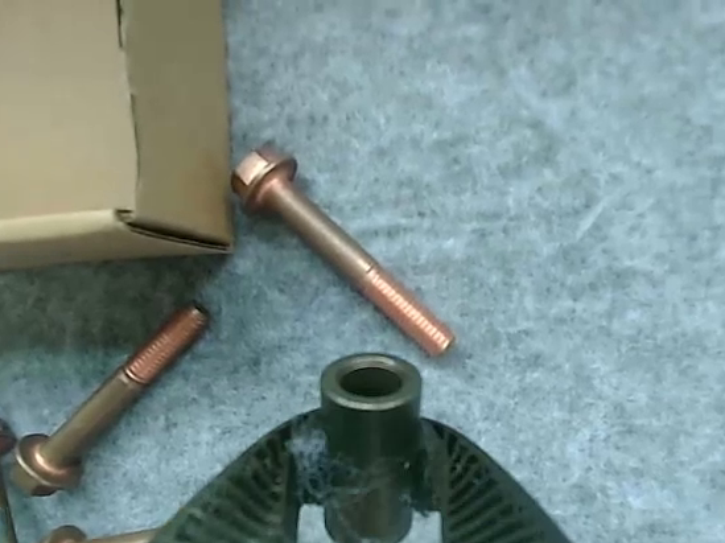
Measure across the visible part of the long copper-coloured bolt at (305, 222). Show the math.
Physical span ≈ 6.5 cm
Endpoints: (247, 158), (412, 338)
Apparent span = √((412 - 247)² + (338 - 158)²) = 244 px
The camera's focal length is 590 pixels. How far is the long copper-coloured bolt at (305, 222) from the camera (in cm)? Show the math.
Distance = focal length × physical span / apparent span = 590 × 6.5 / 244 = 15.7 cm
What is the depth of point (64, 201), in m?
0.183
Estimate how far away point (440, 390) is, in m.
0.165
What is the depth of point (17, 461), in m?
0.173
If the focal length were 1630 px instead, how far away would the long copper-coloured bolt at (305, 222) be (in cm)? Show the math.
Distance = focal length × physical span / apparent span = 1630 × 6.5 / 244 = 43.4 cm
